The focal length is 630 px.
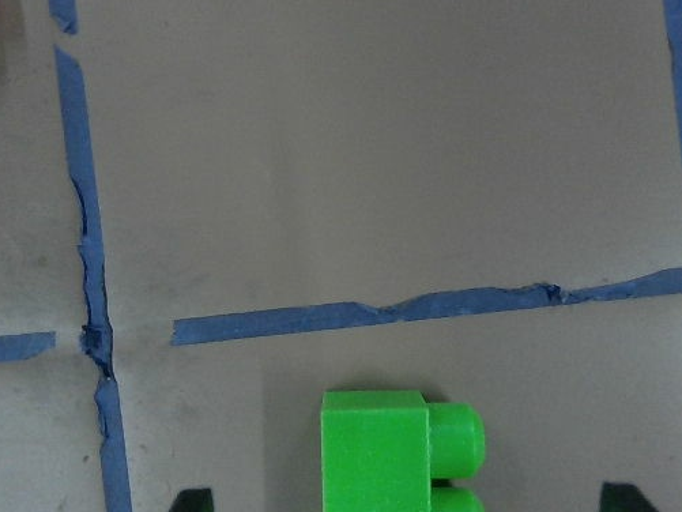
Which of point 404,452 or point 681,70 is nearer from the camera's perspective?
point 404,452

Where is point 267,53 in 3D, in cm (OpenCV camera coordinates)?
(-2.8, -7.8, 24.6)

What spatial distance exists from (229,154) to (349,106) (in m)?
0.05

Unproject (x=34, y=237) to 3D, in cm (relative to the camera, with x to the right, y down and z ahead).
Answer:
(-11.9, -0.7, 24.8)

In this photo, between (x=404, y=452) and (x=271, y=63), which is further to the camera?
(x=271, y=63)

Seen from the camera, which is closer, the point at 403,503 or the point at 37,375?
the point at 403,503

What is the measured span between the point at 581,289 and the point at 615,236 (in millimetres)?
24

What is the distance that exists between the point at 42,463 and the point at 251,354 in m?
0.09

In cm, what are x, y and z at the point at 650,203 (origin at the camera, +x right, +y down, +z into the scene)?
(12.0, -2.0, 24.3)

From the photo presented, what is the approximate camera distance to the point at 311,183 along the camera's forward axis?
24.6 cm

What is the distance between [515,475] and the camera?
0.24m

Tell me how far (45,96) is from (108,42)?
1.25 inches

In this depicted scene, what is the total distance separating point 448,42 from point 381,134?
0.04 meters

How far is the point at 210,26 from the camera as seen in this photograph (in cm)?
24.7

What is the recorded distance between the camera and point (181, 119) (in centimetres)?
24.7

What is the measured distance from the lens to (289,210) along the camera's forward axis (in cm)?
24.6

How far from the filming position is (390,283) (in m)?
0.24

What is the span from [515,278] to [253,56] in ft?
0.43

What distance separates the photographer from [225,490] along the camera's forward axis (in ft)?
0.81

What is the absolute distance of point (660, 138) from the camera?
0.24 meters

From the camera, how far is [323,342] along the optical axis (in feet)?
0.81
